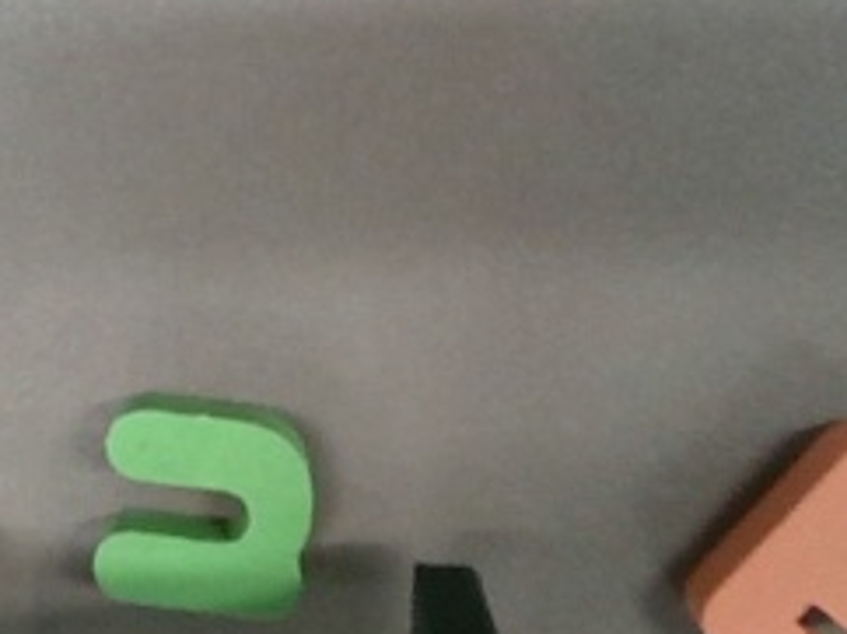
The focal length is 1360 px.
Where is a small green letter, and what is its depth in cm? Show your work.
Location: (176, 562)
Edges: (196, 612), (217, 403)
Apparent size = sqrt((217 - 196)**2 + (612 - 403)**2) = 210 px
Physical size ~ 2.5 cm
Distance from the camera = focal length * physical size / apparent size = 1360 * 2.5 / 210 = 16.2 cm
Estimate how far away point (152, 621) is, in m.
0.166
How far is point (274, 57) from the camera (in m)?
0.158
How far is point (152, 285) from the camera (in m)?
0.161
